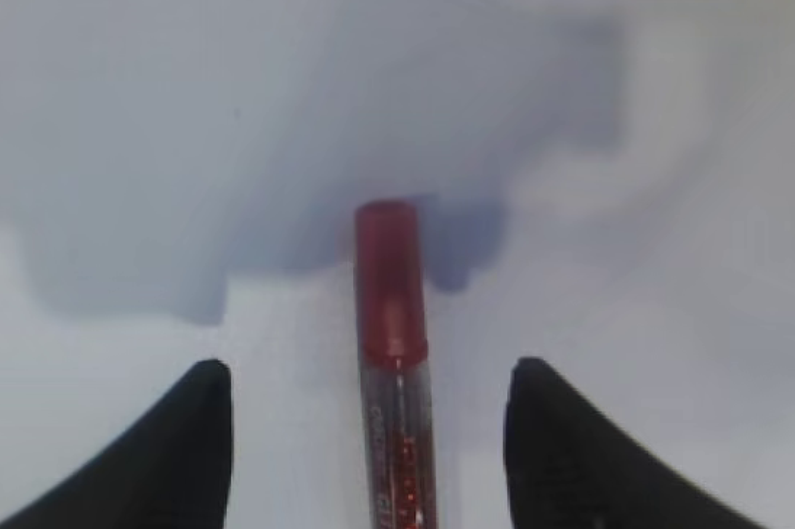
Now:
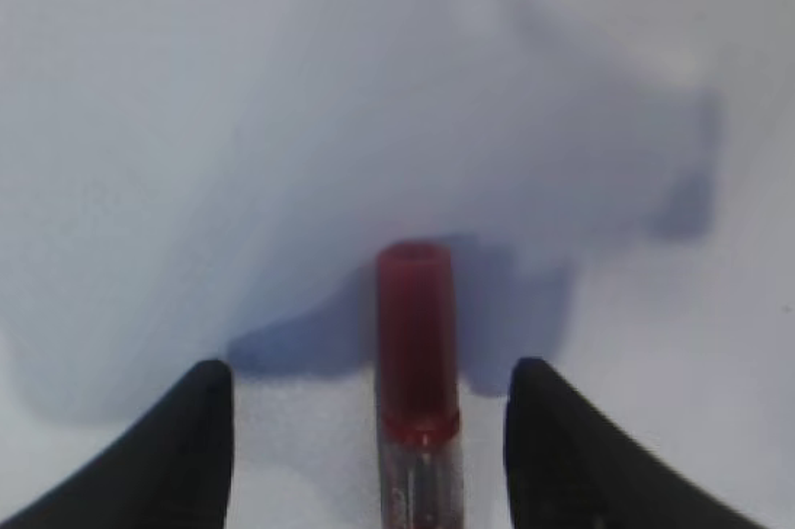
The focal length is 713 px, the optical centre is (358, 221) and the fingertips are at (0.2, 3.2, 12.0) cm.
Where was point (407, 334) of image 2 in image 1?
[381, 276]
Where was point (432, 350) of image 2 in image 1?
[402, 289]
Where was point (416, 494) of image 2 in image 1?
[392, 409]
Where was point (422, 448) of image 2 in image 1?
[396, 371]
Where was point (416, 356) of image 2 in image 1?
[388, 294]
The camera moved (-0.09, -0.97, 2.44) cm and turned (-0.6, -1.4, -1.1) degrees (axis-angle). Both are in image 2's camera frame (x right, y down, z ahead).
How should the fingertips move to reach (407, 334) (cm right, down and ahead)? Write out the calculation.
Same point in image 1: (381, 276)
Lens distortion: small
With the camera's turn undone = (381, 276) rotated by (0.6, 1.4, 1.1) degrees = (397, 269)
Shift in y = 269 - 334 = -65 px
Pixels from centre = 269 - 221 = 48 px
Depth = (focal length * move down - pixels from centre * move ahead) / shift = (713 * (-0.97) - 48 * 2.44) / (-65) = (-691.61 - 117.12) / (-65) = -808.73 / (-65) = 12.4 cm
Right of the camera = (x - centre x) * depth / focal length = (407 - 358) * 12.4 / 713 = 0.9 cm
Down from the camera = (y - centre y) * depth / focal length = (334 - 221) * 12.4 / 713 = 2.0 cm
From the fingertips = (right, down, depth) - fingertips = (0.9, 2.0, 12.4) - (0.2, 3.2, 12.0) = (0.7, -1.2, 0.4) cm
Between the fingers? maybe
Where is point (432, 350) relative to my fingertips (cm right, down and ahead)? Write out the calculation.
Same point in image 1: (402, 289)
Lens distortion: small
With the camera's turn undone = (402, 289) rotated by (0.6, 1.4, 1.1) degrees = (418, 283)
Shift in y = 283 - 350 = -67 px
Pixels from centre = 283 - 221 = 62 px
Depth = (focal length * move down - pixels from centre * move ahead) / shift = (713 * (-0.97) - 62 * 2.44) / (-67) = (-691.61 - 151.28) / (-67) = -842.89 / (-67) = 12.6 cm
Right of the camera = (x - centre x) * depth / focal length = (432 - 358) * 12.6 / 713 = 1.3 cm
Down from the camera = (y - centre y) * depth / focal length = (350 - 221) * 12.6 / 713 = 2.3 cm
From the fingertips = (right, down, depth) - fingertips = (1.3, 2.3, 12.6) - (0.2, 3.2, 12.0) = (1.1, -0.9, 0.6) cm
Between the fingers? maybe
